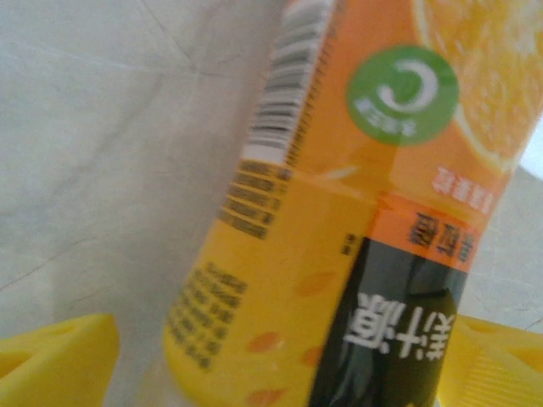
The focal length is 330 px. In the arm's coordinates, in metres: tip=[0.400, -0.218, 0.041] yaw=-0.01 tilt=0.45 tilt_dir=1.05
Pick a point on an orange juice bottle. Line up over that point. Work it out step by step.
Orange juice bottle: pixel (339, 212)
Spot straight below the gripper: (256, 306)
Error right in the image ≈ 0.004 m
Error up in the image ≈ 0.036 m
Image right, in the arm's axes = (cos(yaw), sin(yaw)) = (cos(-0.01), sin(-0.01)) = (1.000, -0.010)
Image up, in the arm's axes = (-sin(yaw), cos(yaw)) = (0.010, 1.000)
Move = error right * image right + error up * image up = 0.004 * (1.000, -0.010) + 0.036 * (0.010, 1.000) = (0.004, 0.036) m
Target = tip + move = (0.400, -0.218) + (0.004, 0.036) = (0.404, -0.182) m
Distance to move = sqrt(0.004^2 + 0.036^2) = 0.036 m
Lined up already (within 0.02 m)? 0.036 >= 0.02, so no
